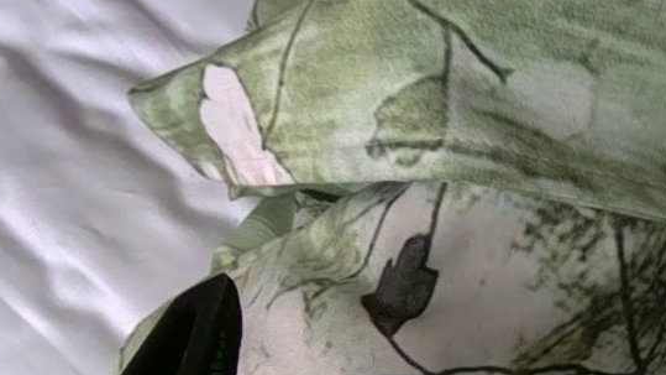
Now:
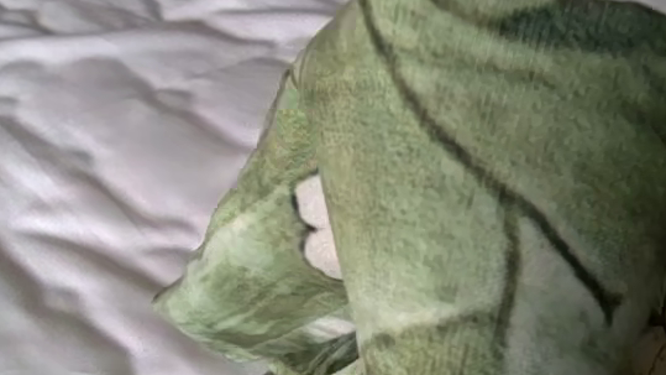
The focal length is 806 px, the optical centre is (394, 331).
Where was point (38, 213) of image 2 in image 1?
[75, 32]
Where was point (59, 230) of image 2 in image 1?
[98, 52]
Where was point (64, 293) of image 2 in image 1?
[105, 115]
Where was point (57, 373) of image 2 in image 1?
[100, 192]
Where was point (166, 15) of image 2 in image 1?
out of view
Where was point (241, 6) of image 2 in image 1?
out of view
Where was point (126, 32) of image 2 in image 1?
out of view
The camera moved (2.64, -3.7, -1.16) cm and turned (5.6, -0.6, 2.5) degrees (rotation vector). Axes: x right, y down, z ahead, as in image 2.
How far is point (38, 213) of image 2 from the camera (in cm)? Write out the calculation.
Same point in image 1: (75, 32)
Lens distortion: small
With the camera's turn undone = (75, 32) rotated by (-5.6, 0.6, -2.5) degrees = (83, 133)
Parallax in y = 133 - 213 = -80 px
Pixels from centre = 133 - 331 = -198 px
Depth = (focal length · move down - pixels from centre · move ahead) / parallax = (806 · (-3.7) - (-198) · (-1.16)) / (-80) = (-2982.2 - 229.68) / (-80) = -3211.88 / (-80) = 40.1 cm
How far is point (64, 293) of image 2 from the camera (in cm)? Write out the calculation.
Same point in image 1: (105, 115)
Lens distortion: small
With the camera's turn undone = (105, 115) rotated by (-5.6, 0.6, -2.5) degrees = (113, 210)
Parallax in y = 210 - 293 = -83 px
Pixels from centre = 210 - 331 = -121 px
Depth = (focal length · move down - pixels from centre · move ahead) / parallax = (806 · (-3.7) - (-121) · (-1.16)) / (-83) = (-2982.2 - 140.36) / (-83) = -3122.56 / (-83) = 37.6 cm
